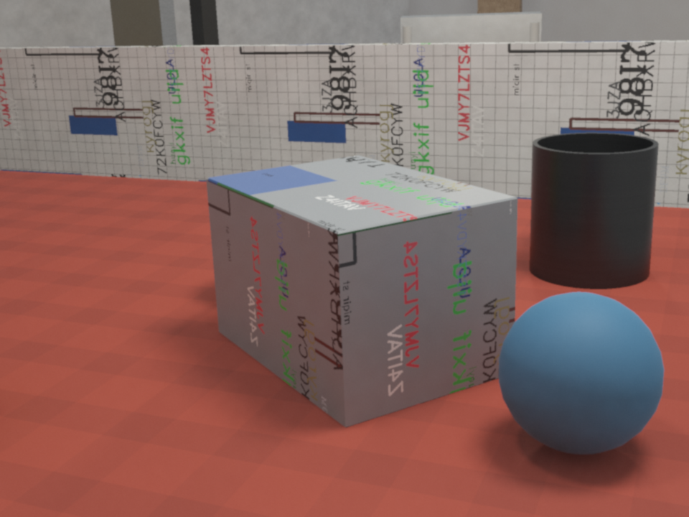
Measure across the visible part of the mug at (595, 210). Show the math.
True size ~ 7.6 cm
Edge pixels: (531, 208), (653, 213)
Apparent size = sqrt((653 - 531)**2 + (213 - 208)**2) = 122 px
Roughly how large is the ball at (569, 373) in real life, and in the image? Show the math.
True size ~ 6.4 cm
Edge pixels: (499, 373), (663, 373)
Apparent size = 663 - 499 = 164 px
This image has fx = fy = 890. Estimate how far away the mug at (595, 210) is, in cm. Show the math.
Depth = focal length * true size / apparent size = 890 * 7.6 / 122 = 55.4 cm
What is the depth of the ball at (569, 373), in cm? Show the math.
Depth = focal length * true size / apparent size = 890 * 6.4 / 164 = 34.7 cm
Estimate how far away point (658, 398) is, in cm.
35.3
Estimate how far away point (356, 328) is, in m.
0.391
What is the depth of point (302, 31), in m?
3.967
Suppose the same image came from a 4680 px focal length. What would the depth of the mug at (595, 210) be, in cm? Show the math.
Depth = focal length * true size / apparent size = 4680 * 7.6 / 122 = 291.5 cm
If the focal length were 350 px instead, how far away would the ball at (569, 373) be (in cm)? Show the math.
Depth = focal length * true size / apparent size = 350 * 6.4 / 164 = 13.7 cm
